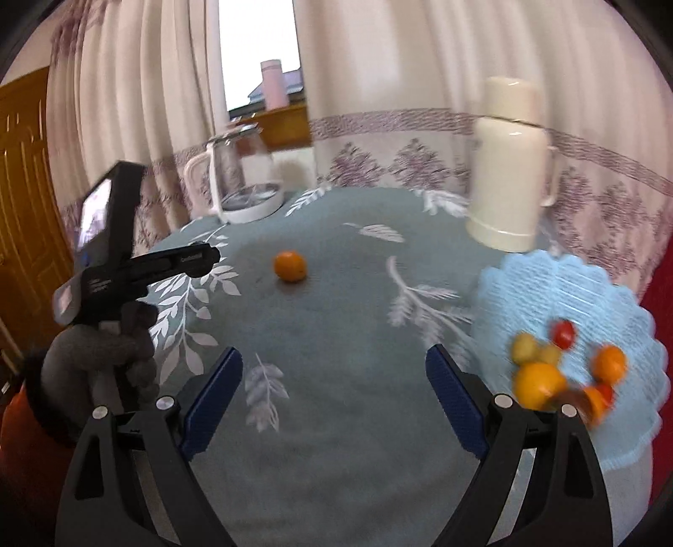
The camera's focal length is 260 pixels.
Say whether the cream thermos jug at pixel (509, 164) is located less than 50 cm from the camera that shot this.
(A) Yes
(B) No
(A)

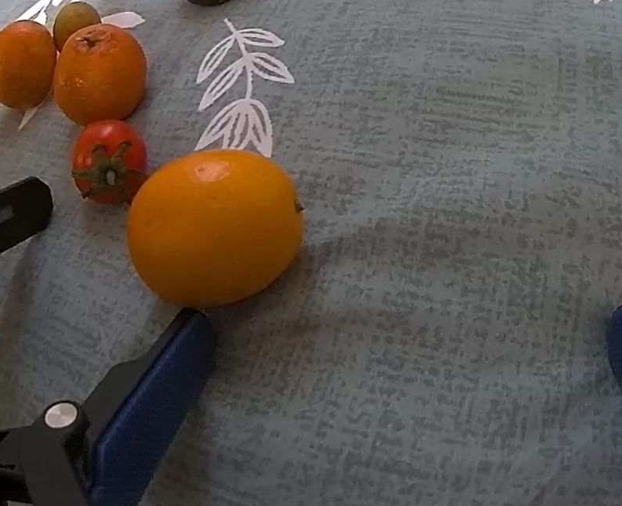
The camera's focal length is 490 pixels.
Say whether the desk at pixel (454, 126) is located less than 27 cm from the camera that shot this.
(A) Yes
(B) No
(A)

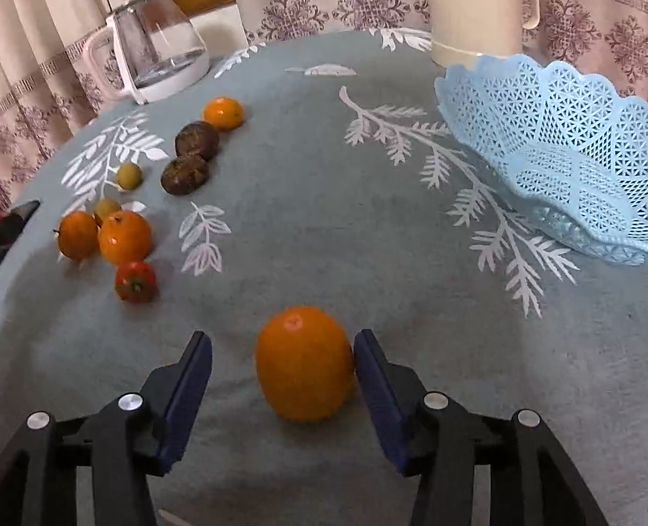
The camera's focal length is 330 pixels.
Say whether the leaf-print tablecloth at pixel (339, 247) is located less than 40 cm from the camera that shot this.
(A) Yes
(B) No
(A)

